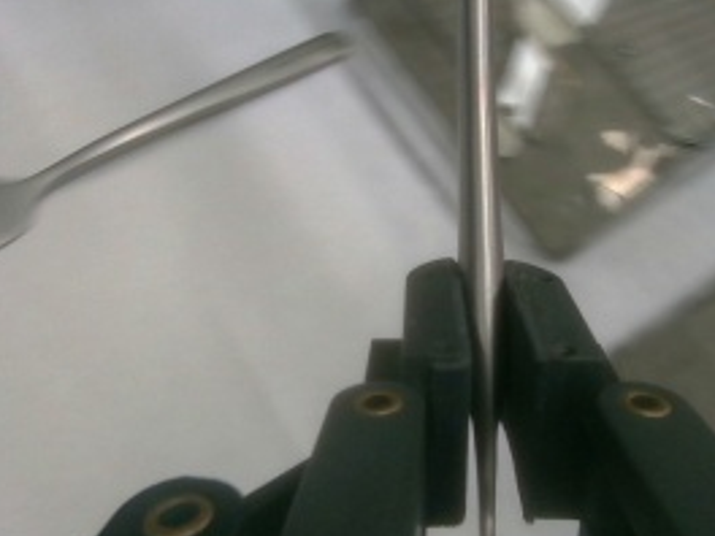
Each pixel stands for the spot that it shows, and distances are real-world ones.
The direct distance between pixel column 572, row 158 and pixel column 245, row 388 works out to 126 millimetres.
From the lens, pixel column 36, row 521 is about 152 millimetres away.
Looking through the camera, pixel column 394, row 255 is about 207 millimetres away.
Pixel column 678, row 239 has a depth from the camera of 244 millimetres.
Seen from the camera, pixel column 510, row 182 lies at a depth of 217 millimetres.
